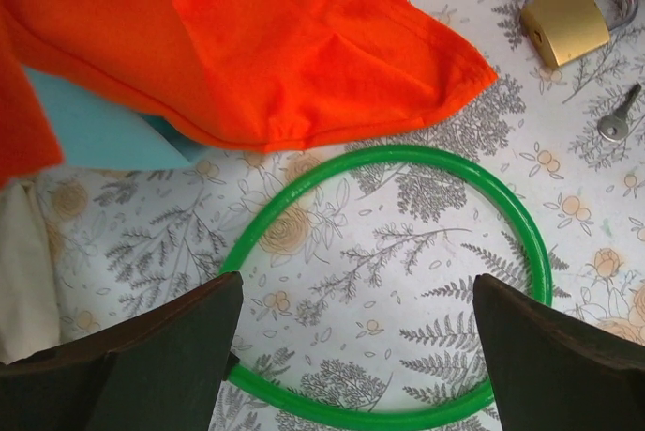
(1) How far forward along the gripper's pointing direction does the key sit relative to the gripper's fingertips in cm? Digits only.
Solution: 14.5
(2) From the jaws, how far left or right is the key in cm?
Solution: right by 17.2
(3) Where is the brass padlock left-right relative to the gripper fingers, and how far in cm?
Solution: right by 13.3
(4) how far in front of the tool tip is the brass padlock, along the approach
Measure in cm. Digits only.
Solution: 18.8
